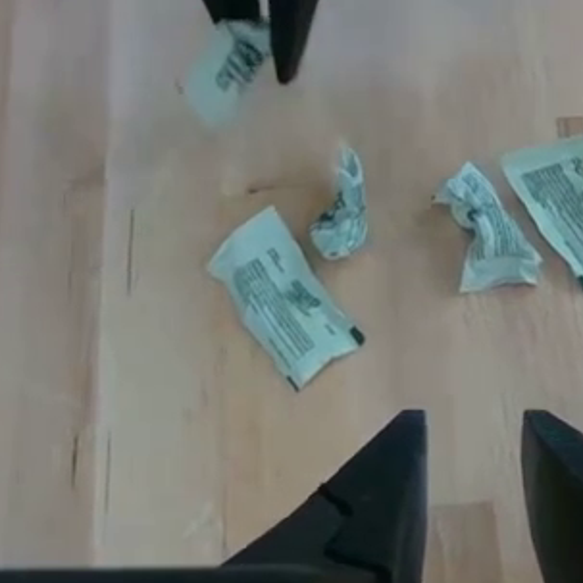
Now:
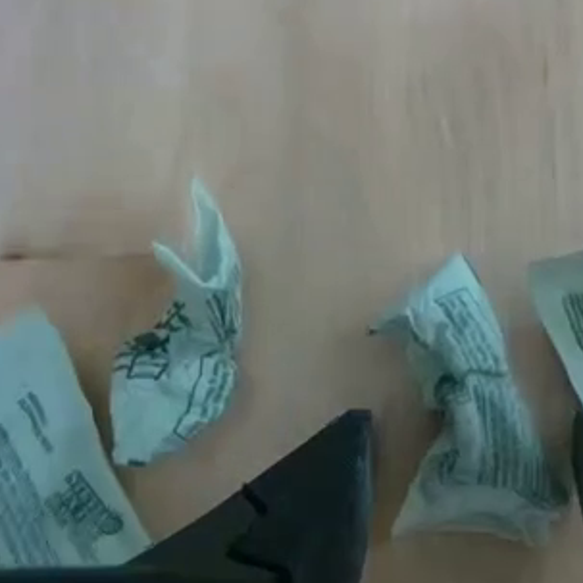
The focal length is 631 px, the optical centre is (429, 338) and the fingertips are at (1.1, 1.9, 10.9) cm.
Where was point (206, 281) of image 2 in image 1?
[353, 177]
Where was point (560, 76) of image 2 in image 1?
[516, 76]
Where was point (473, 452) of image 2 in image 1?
[490, 240]
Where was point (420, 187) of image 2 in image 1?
[447, 133]
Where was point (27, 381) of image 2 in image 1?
[269, 242]
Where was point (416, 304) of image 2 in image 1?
[453, 182]
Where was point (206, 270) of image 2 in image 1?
[351, 173]
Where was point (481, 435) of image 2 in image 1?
[493, 232]
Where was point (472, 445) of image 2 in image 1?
[489, 238]
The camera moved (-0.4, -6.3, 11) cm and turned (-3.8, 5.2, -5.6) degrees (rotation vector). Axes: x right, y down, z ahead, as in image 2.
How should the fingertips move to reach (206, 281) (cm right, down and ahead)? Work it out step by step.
Same point in image 1: (353, 177)
Lens distortion: small
Without the rotation = (353, 177) rotated by (3.8, -5.2, 5.6) degrees = (311, 119)
Disparity in y = 119 − 281 = -162 px
Pixels from centre = 119 − 338 = -219 px
Depth = (focal length × move down − pixels from centre × move ahead) ÷ disparity = (631 × (-6.3) − (-219) × 11) ÷ (-162) = (-3975.3 − (-2409)) ÷ (-162) = -1566.3 ÷ (-162) = 9.7 cm
Right of the camera = (x − centre x) × depth ÷ focal length = (206 − 429) × 9.7 ÷ 631 = -3.4 cm
Down from the camera = (y − centre y) × depth ÷ focal length = (281 − 338) × 9.7 ÷ 631 = -0.9 cm
Offset = (right, down, depth) − fingertips = (-3.4, -0.9, 9.7) − (1.1, 1.9, 10.9) = (-4.5, -2.8, -1.2) cm
Between the fingers? no
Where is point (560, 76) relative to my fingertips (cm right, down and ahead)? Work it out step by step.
Same point in image 1: (516, 76)
Lens distortion: small
Without the rotation = (516, 76) rotated by (3.8, -5.2, 5.6) degrees = (488, 36)
Disparity in x = 488 − 560 = -72 px
Pixels from centre = 488 − 429 = 59 px
Depth = (focal length × move right − pixels from centre × move ahead) ÷ disparity = (631 × (-0.4) − 59 × 11) ÷ (-72) = (-252.4 − 649) ÷ (-72) = -901.4 ÷ (-72) = 12.5 cm
Right of the camera = (x − centre x) × depth ÷ focal length = (560 − 429) × 12.5 ÷ 631 = 2.6 cm
Down from the camera = (y − centre y) × depth ÷ focal length = (76 − 338) × 12.5 ÷ 631 = -5.2 cm
Offset = (right, down, depth) − fingertips = (2.6, -5.2, 12.5) − (1.1, 1.9, 10.9) = (1.5, -7.1, 1.6) cm
Between the fingers? no
